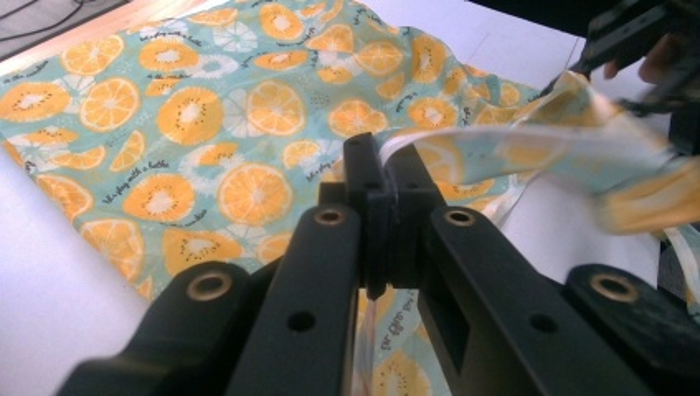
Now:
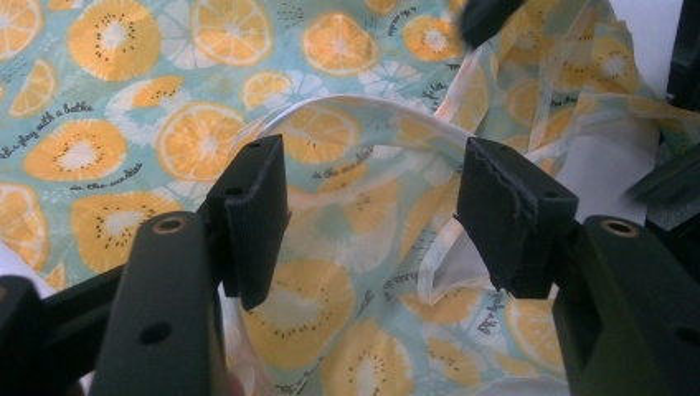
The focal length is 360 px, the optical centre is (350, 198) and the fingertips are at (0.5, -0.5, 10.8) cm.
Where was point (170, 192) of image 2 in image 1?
[230, 233]
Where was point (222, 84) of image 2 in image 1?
[267, 149]
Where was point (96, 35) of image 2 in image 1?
[178, 113]
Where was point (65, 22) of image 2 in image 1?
[156, 104]
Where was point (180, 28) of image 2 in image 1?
[238, 108]
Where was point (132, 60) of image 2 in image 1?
[201, 130]
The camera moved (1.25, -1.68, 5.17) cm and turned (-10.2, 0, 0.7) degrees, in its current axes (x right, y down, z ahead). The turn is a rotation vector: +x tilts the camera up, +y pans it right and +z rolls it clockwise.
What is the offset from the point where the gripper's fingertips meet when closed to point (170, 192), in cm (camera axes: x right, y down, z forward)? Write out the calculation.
Same point in image 1: (230, 233)
Lens distortion: small
Without the rotation = (230, 233) rotated by (10.2, 0, -0.7) degrees = (230, 170)
Disparity in x = 230 - 170 = 60 px
Pixels from centre = 230 - 350 = -120 px
Depth = (focal length · move right - pixels from centre · move ahead) / disparity = (360 · 1.25 - (-120) · 5.17) / 60 = (450 - (-620.4)) / 60 = 1070.4 / 60 = 17.8 cm
Right of the camera = (x - centre x) · depth / focal length = (170 - 350) · 17.8 / 360 = -8.9 cm
Down from the camera = (y - centre y) · depth / focal length = (192 - 198) · 17.8 / 360 = -0.3 cm
From the fingertips = (right, down, depth) - fingertips = (-8.9, -0.3, 17.8) - (0.5, -0.5, 10.8) = (-9.4, 0.2, 7.0) cm
Is that point where the fingertips would close? no
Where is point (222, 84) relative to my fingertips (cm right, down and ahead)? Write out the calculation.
Same point in image 1: (267, 149)
Lens distortion: small
Without the rotation = (267, 149) rotated by (10.2, 0, -0.7) degrees = (263, 82)
Disparity in x = 263 - 222 = 41 px
Pixels from centre = 263 - 350 = -87 px
Depth = (focal length · move right - pixels from centre · move ahead) / disparity = (360 · 1.25 - (-87) · 5.17) / 41 = (450 - (-449.79)) / 41 = 899.79 / 41 = 21.9 cm
Right of the camera = (x - centre x) · depth / focal length = (222 - 350) · 21.9 / 360 = -7.8 cm
Down from the camera = (y - centre y) · depth / focal length = (84 - 198) · 21.9 / 360 = -6.9 cm
From the fingertips = (right, down, depth) - fingertips = (-7.8, -6.9, 21.9) - (0.5, -0.5, 10.8) = (-8.3, -6.4, 11.1) cm
Is that point where the fingertips would close? no
